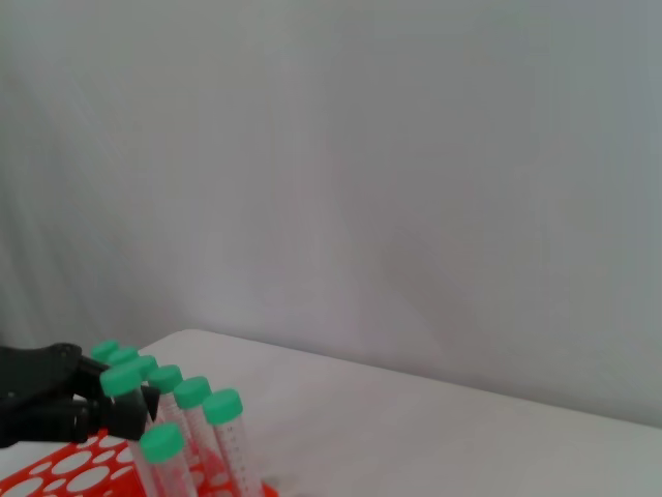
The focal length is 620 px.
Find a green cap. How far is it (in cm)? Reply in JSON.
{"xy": [221, 408], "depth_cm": 34.4}
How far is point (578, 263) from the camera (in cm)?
43.5
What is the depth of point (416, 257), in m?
0.527
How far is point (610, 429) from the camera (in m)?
0.441
